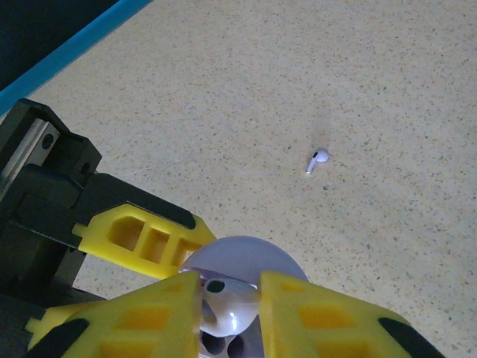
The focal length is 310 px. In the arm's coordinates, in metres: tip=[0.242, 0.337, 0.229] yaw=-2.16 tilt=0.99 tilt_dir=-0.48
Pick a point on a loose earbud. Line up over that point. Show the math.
Loose earbud: at (318, 160)
Where the gripper would land: (230, 286)
Gap right in the image ≈ 0.063 m
Gap up in the image ≈ 0.165 m
Image right, in the arm's axes = (cos(yaw), sin(yaw)) = (cos(-2.16), sin(-2.16)) = (-0.556, -0.831)
Image up, in the arm's axes = (-sin(yaw), cos(yaw)) = (0.831, -0.556)
Move = gap right × image right + gap up × image up = 0.063 × (-0.556, -0.831) + 0.165 × (0.831, -0.556) = (0.102, -0.144) m
Target = tip + move = (0.242, 0.337) + (0.102, -0.144) = (0.344, 0.193) m
Length of the move = √(0.102² + (-0.144)²) = 0.176 m
Lined up before the move (within 0.02 m)? 0.176 ≥ 0.02, so no
